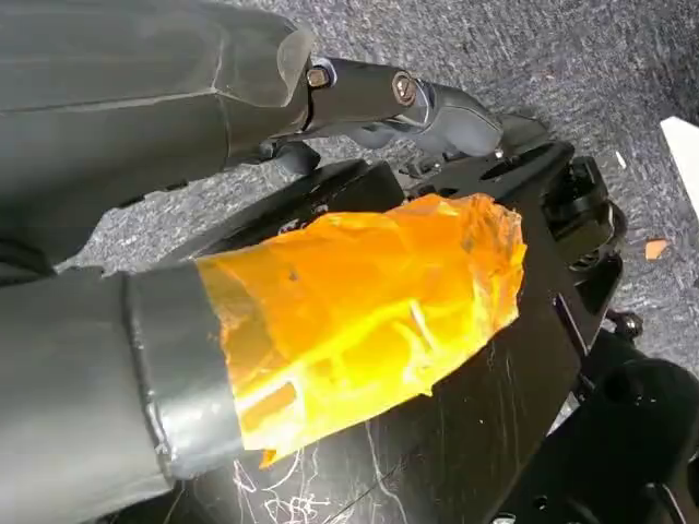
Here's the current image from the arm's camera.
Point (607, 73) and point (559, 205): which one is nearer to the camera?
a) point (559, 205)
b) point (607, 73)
a)

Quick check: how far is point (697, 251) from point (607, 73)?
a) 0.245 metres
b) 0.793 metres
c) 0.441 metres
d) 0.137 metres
a)

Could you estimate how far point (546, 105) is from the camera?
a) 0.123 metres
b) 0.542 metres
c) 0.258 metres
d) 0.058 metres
b)

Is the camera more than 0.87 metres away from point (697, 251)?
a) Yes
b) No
b)

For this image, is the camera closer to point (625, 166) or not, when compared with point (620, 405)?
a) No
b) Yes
a)

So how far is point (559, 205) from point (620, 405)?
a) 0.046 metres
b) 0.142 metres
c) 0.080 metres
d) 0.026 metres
b)

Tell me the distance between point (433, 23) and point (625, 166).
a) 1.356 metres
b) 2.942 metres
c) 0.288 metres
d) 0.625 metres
c)

